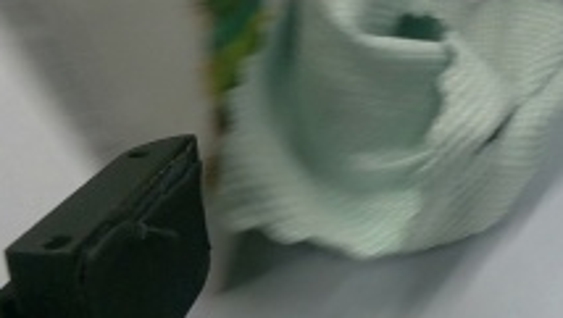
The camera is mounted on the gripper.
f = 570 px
Comparing how far pixel (103, 6) and the crumpled pale green waffle-weave cloth at (414, 124) are from the camera, the farther is the crumpled pale green waffle-weave cloth at (414, 124).
Of pixel (530, 240) and pixel (151, 266), the more remote from the camera is pixel (530, 240).
Along the optical axis, pixel (438, 208) lies beyond pixel (206, 103) by 0.02 m.
The camera's distance to pixel (138, 219) comes out to 0.08 m.
In camera coordinates, pixel (1, 214) has a depth of 0.20 m.
Straight-line distance, pixel (530, 240) to the crumpled pale green waffle-weave cloth at (414, 124): 0.06 m.
Pixel (103, 6) and pixel (206, 103) are 0.04 m apart.
